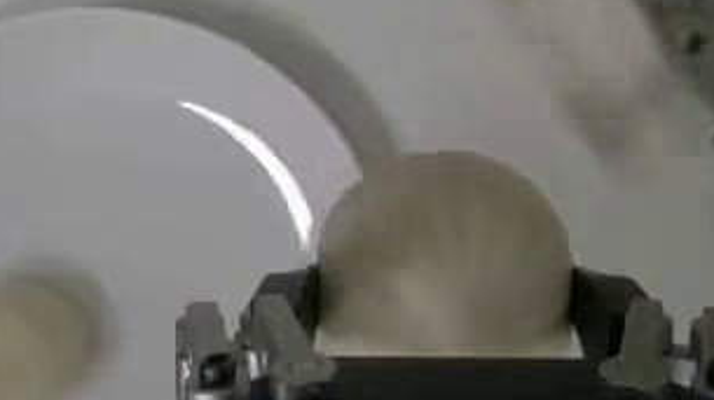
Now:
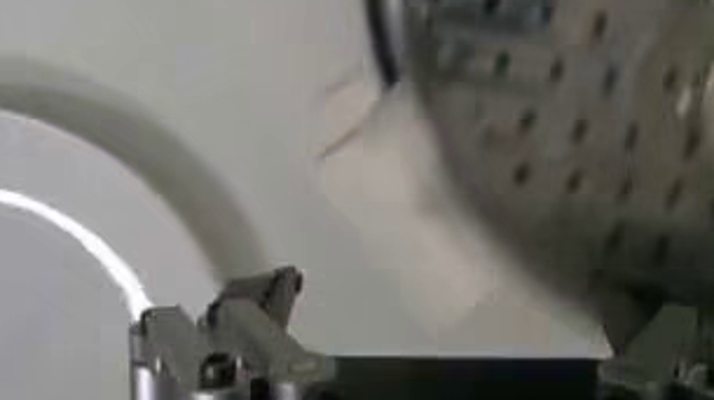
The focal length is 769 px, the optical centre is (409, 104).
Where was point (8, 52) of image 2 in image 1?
out of view
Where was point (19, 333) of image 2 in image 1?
[177, 229]
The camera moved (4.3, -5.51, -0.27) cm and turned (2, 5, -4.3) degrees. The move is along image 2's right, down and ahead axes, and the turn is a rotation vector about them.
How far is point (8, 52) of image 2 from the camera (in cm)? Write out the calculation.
Same point in image 1: out of view, so can't triangulate
Estimated depth: about 42.1 cm
